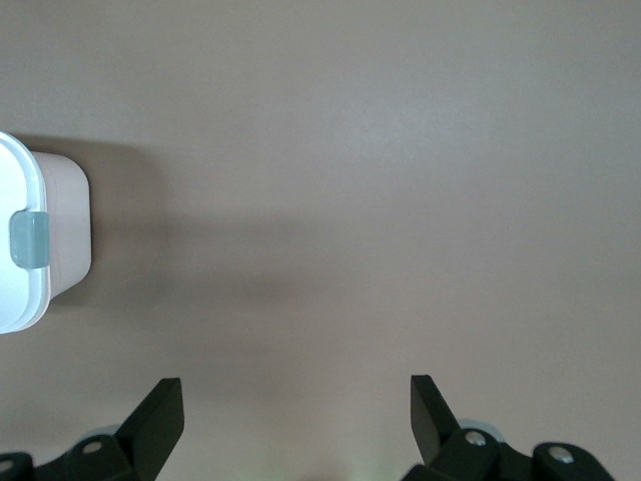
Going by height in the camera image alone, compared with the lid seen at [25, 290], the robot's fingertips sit lower.
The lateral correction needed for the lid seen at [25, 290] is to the left.
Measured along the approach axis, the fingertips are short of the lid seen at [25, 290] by 11.2 inches.
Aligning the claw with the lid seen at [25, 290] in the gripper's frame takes 13.1 inches to the left and 1.1 inches down.
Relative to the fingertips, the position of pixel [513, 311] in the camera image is higher.
